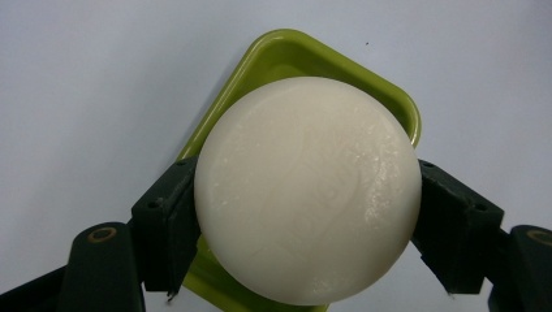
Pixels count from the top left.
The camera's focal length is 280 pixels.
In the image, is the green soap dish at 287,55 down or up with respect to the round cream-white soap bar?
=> Up
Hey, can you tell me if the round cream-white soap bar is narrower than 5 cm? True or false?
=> False
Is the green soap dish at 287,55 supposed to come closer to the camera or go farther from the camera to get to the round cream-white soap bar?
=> Closer
